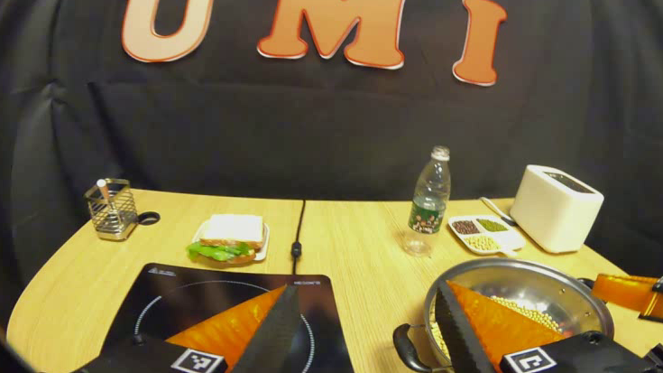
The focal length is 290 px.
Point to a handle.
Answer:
(408, 350)

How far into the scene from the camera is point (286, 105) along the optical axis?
0.645 m

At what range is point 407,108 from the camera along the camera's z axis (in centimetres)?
68.4

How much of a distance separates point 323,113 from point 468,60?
1.404ft

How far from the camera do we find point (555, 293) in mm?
297

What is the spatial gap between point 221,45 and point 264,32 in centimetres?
10.9

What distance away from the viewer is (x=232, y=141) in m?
0.671

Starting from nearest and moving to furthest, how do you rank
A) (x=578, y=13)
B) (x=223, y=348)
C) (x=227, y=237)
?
(x=223, y=348) < (x=227, y=237) < (x=578, y=13)

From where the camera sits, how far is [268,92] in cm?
62.8

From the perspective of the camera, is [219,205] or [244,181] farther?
[244,181]

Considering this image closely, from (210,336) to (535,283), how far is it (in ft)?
1.395

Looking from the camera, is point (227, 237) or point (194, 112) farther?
point (194, 112)

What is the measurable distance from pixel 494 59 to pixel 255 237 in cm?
78.7

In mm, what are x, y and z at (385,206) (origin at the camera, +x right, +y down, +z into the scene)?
(125, 54, 664)

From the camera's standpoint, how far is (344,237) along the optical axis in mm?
523

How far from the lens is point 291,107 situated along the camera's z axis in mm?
649

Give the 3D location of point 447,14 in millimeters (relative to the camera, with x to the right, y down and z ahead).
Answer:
(293, -503, 579)

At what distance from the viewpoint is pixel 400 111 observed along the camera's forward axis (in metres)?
0.685
